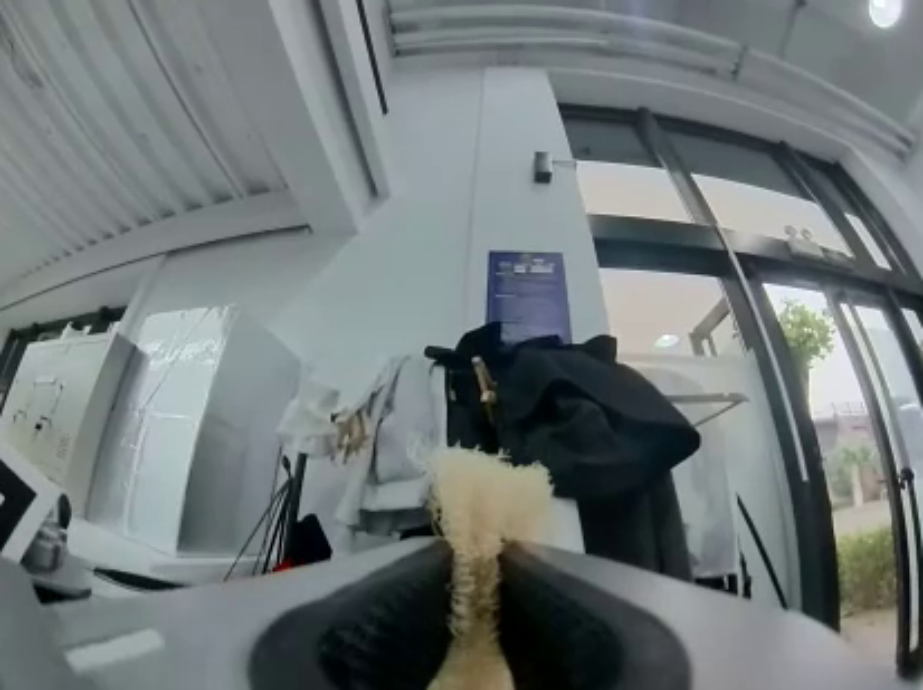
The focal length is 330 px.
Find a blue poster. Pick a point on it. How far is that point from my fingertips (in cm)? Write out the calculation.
Where the fingertips would meet: at (461, 531), depth ≈ 10.7 cm
Blue poster: at (526, 286), depth ≈ 124.7 cm
Ahead = object depth - fingertip depth = 124.7 - 10.7 = 114.0 cm
Right of the fingertips ≈ 17.6 cm
Down from the fingertips ≈ -38.2 cm
Straight-line distance = √(ahead² + right² + down²) = √(114.0² + 17.6² + (-38.2)²) = 121.5 cm
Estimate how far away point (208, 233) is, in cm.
144.1
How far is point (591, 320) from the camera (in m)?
1.171
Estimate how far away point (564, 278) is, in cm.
126.5
